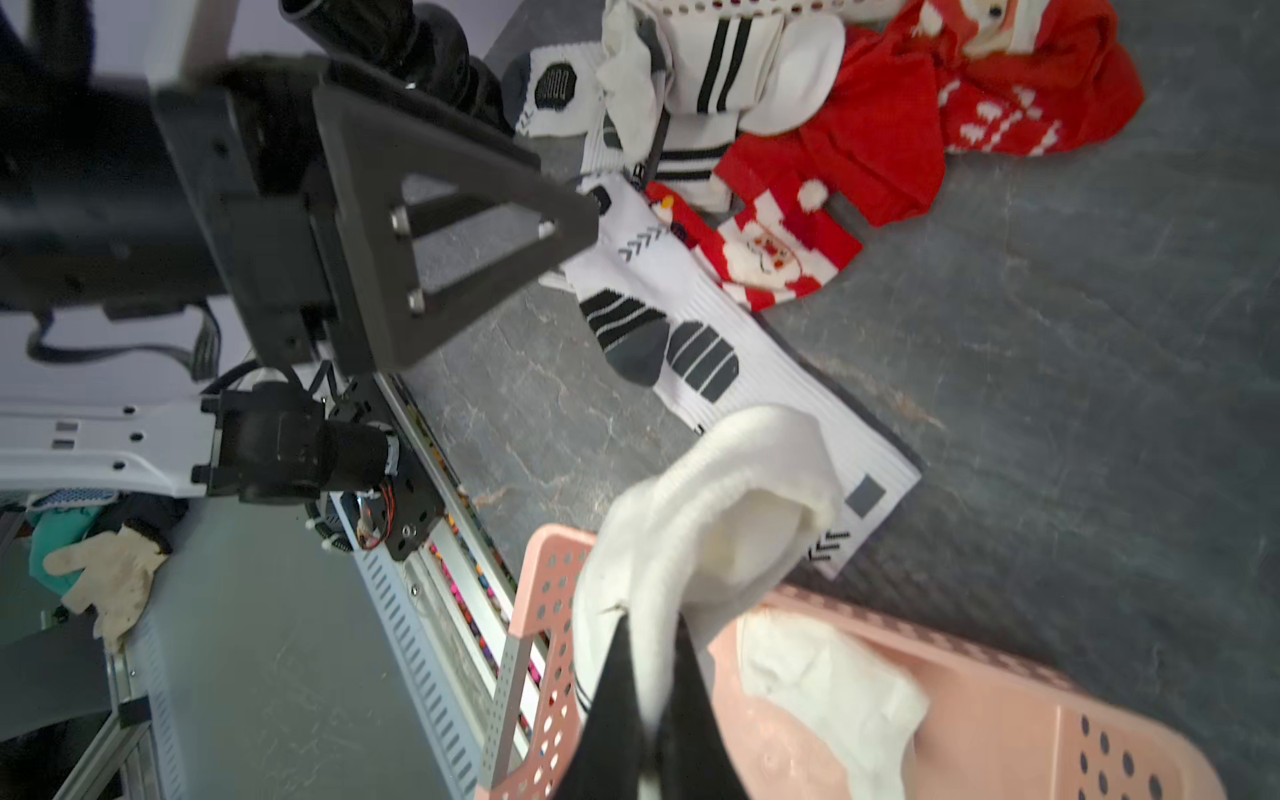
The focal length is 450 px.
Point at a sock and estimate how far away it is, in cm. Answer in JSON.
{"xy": [727, 371], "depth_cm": 32.3}
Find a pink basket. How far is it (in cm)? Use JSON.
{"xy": [1015, 737], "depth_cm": 22.8}
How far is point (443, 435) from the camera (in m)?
0.439
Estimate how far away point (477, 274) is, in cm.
13.8
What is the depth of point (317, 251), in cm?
11.2
